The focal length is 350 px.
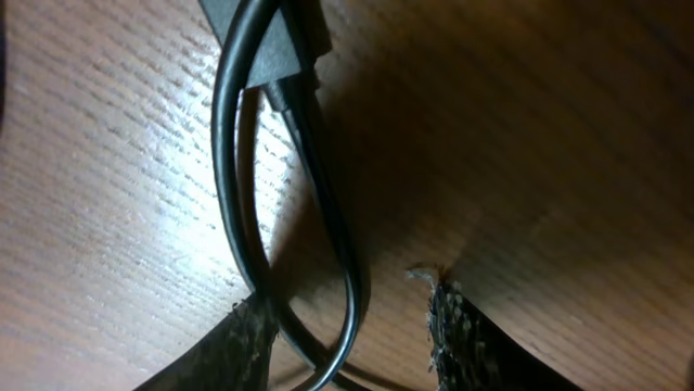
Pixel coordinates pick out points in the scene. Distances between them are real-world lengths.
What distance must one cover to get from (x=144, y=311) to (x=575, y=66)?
0.432 ft

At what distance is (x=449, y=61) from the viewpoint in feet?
0.21

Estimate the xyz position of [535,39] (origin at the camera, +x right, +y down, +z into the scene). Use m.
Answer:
(0.034, -0.027, 0.062)

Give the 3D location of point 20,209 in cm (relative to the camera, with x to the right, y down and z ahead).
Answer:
(-8.8, 0.4, 9.5)

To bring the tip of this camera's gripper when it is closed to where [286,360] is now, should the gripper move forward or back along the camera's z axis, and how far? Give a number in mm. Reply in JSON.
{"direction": "forward", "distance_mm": 24}

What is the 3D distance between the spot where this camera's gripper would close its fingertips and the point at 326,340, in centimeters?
2.1

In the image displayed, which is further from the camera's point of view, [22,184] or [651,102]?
[22,184]

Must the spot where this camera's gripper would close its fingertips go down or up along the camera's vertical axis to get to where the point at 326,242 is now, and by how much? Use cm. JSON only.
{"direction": "up", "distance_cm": 2.2}

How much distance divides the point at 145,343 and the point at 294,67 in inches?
4.45

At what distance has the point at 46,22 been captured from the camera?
0.223ft

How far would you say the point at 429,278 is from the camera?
0.306ft

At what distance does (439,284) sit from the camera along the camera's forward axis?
94 mm

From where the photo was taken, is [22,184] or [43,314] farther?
[43,314]

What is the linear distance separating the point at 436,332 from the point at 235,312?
4.6 centimetres

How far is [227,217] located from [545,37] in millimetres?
75

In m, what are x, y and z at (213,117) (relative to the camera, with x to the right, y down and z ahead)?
(-0.026, -0.015, 0.071)

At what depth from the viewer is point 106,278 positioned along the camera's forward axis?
106 mm

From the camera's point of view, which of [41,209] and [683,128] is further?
[41,209]

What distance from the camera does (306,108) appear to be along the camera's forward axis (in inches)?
2.79

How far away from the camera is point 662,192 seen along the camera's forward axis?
0.244 feet

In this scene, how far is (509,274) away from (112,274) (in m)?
0.11

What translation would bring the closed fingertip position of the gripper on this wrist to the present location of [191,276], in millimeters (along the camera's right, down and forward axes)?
(-44, -11, 7)

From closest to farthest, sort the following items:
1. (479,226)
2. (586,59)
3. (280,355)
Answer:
(586,59)
(479,226)
(280,355)

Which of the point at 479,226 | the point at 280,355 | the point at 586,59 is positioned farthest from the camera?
the point at 280,355

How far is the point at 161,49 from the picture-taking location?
0.225 feet

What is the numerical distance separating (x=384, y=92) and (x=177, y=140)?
0.05m

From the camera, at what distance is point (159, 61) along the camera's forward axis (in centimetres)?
7.0
